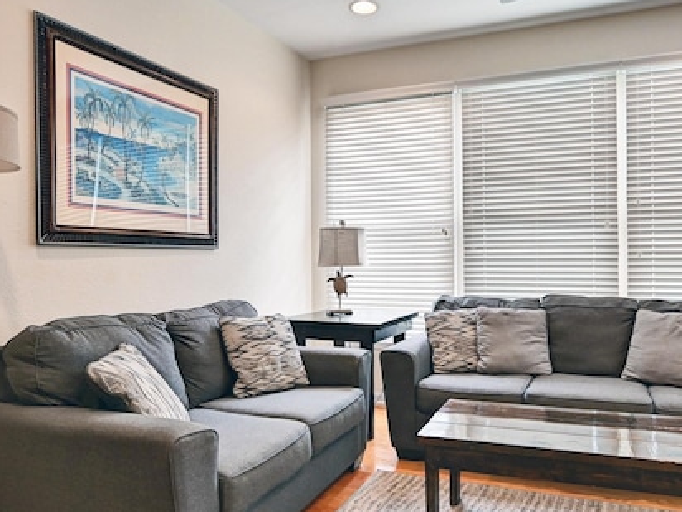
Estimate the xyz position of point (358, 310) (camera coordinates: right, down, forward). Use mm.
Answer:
(144, 425, 4160)

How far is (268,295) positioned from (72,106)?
1.83m

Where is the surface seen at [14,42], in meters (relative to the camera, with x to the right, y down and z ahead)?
(-1.32, -0.87, 2.27)

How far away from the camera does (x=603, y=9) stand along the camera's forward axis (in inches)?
134

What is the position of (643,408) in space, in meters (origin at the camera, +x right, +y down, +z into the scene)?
(1.44, 0.72, 2.44)

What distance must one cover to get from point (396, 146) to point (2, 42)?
2.62 m

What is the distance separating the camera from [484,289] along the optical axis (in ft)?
12.6

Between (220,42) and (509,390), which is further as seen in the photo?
(220,42)

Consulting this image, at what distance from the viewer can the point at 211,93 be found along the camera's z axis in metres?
3.31

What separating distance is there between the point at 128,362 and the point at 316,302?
2.42 metres

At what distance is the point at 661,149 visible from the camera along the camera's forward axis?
11.0 ft

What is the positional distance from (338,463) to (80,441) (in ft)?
4.09

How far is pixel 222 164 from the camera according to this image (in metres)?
3.45

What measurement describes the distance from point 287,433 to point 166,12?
7.63 feet

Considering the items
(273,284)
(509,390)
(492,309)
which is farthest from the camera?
(273,284)

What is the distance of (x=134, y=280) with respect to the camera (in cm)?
281

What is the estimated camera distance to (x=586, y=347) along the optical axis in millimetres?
3043

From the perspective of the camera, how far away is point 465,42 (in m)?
3.90

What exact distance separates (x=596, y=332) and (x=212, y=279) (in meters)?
2.33

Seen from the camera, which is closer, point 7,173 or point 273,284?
point 7,173

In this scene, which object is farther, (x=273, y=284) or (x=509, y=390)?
(x=273, y=284)

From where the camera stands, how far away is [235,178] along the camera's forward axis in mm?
3578

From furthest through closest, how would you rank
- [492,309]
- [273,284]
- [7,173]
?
[273,284] > [492,309] > [7,173]
